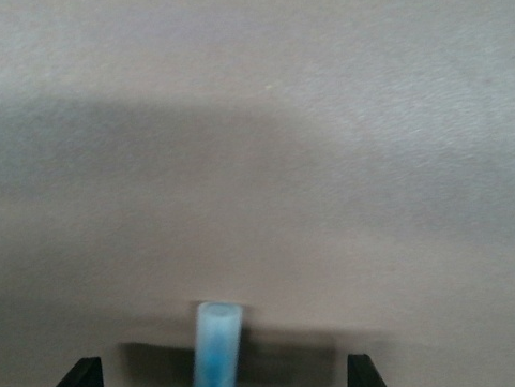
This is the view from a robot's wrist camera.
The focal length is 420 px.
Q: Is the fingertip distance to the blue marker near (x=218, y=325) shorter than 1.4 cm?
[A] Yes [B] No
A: B
